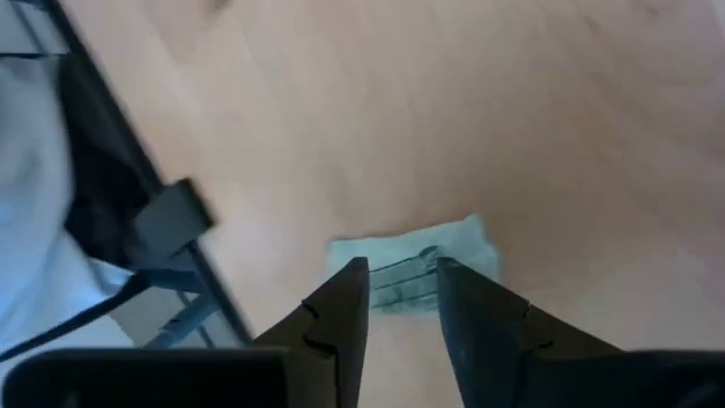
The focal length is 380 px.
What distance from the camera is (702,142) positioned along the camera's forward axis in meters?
0.07

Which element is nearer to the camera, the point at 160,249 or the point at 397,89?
the point at 397,89

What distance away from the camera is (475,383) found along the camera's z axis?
0.08 m

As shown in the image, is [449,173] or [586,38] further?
[449,173]

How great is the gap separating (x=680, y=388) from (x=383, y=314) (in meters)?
0.10

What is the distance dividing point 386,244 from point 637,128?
7.2cm

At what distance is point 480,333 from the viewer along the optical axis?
74 millimetres

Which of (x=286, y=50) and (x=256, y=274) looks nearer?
(x=286, y=50)

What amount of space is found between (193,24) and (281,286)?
10.3cm

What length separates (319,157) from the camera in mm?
124

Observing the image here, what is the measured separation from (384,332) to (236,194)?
0.08m

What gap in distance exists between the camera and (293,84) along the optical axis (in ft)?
0.39

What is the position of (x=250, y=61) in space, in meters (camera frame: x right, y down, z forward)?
(-0.037, -0.047, 0.125)

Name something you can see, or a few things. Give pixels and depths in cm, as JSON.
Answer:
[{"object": "pale green Stevia packet", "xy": [415, 266], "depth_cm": 11.6}, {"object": "black frame rail", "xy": [127, 141], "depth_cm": 17.1}]

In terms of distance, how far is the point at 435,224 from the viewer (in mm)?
111

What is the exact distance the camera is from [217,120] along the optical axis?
5.60 inches

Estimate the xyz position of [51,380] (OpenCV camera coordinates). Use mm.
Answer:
(-30, 17, 35)

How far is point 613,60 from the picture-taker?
0.253 feet
